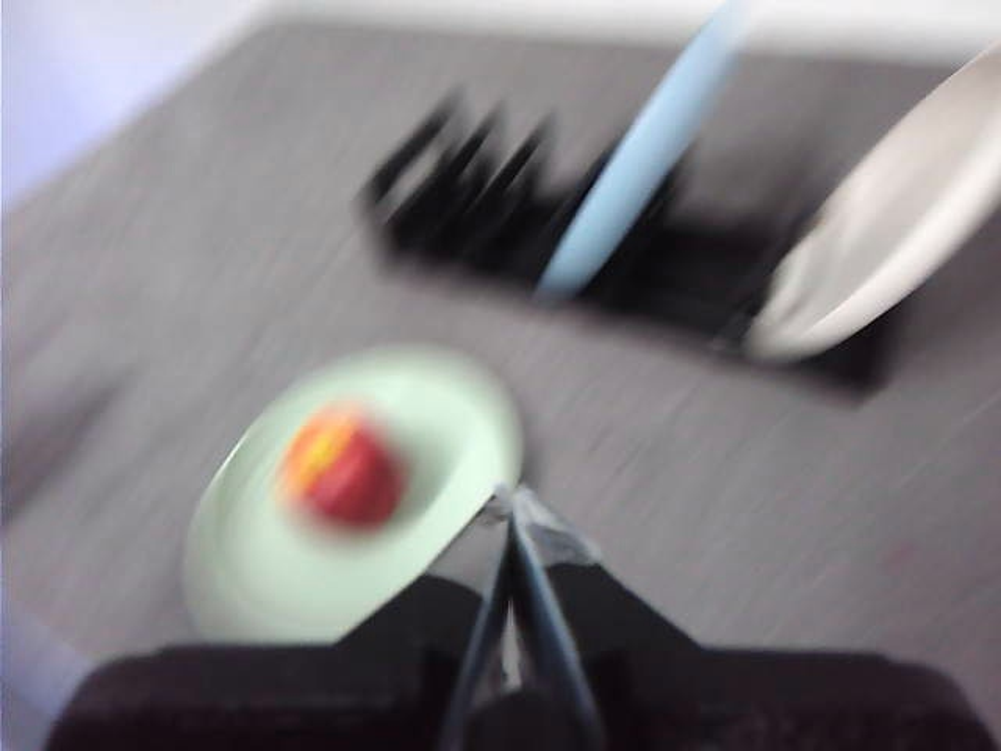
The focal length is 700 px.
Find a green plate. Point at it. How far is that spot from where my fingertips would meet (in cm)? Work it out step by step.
Where the fingertips would meet: pixel (512, 509), depth ≈ 13.4 cm
Green plate: pixel (269, 578), depth ≈ 43.9 cm
Ahead = object depth - fingertip depth = 43.9 - 13.4 = 30.5 cm
Right of the fingertips ≈ -15.1 cm
Down from the fingertips ≈ 10.1 cm
Total distance = √(ahead² + right² + down²) = √(30.5² + (-15.1)² + 10.1²) = 35.5 cm
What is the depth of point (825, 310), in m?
0.409
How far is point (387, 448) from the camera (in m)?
0.421
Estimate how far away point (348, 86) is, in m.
0.855
